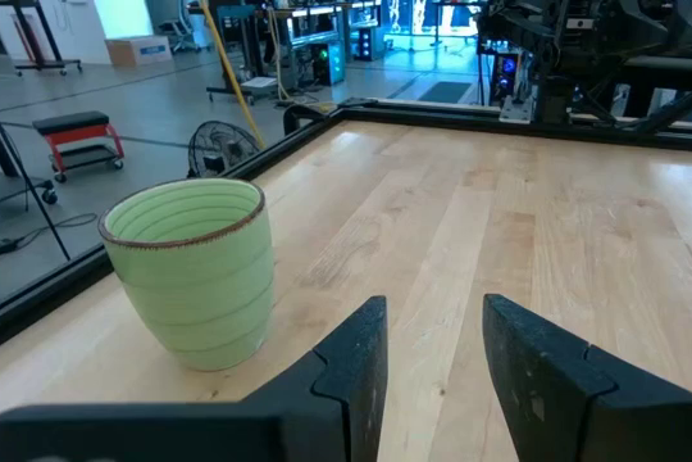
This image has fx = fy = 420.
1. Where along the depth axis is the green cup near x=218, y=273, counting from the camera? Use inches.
It's roughly 8.7 in from the lens.
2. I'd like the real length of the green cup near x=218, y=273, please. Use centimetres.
It measures roughly 12.2 cm.
